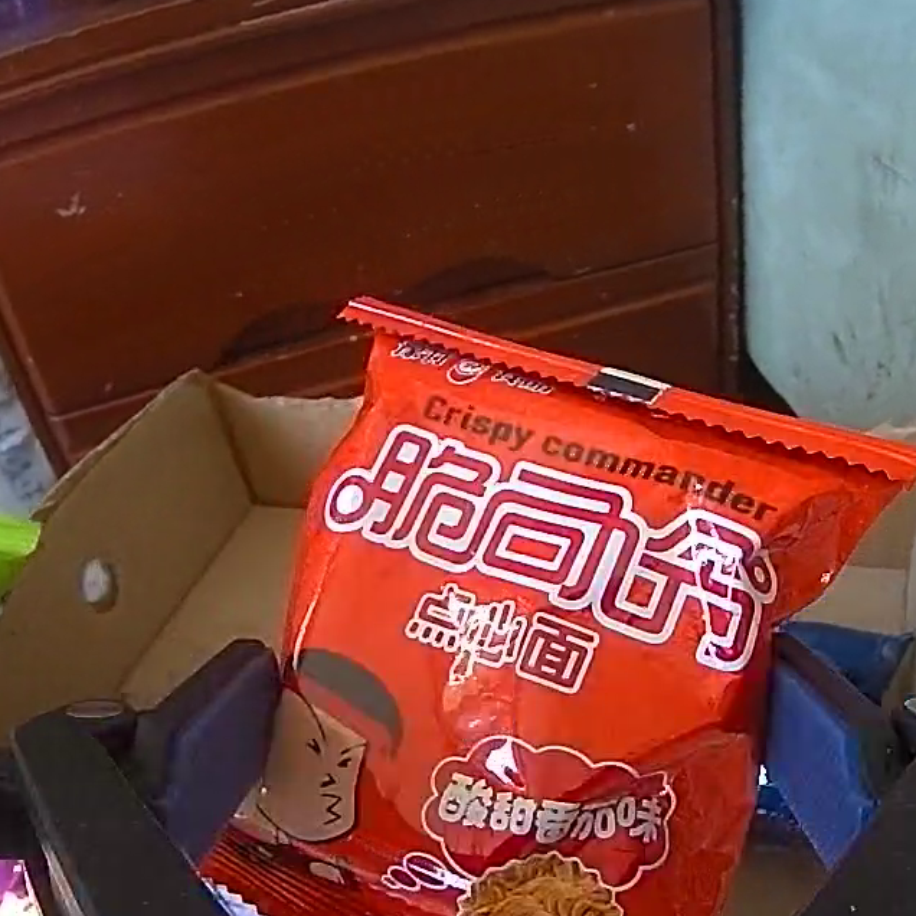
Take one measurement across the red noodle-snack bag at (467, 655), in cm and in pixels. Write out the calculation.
True span ≈ 5.9 cm
Endpoints: (290, 608), (759, 735)
Span in the image = √((759 − 290)² + (735 − 608)²) = 486 px
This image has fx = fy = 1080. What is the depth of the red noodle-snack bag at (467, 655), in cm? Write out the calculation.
Distance from the camera = focal length × true span ÷ span in the image = 1080 × 5.9 ÷ 486 = 13.1 cm
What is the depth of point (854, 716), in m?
0.10
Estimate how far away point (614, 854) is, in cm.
11.5
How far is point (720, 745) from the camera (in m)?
0.12
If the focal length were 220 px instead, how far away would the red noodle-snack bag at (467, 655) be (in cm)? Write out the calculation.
Distance from the camera = focal length × true span ÷ span in the image = 220 × 5.9 ÷ 486 = 2.7 cm
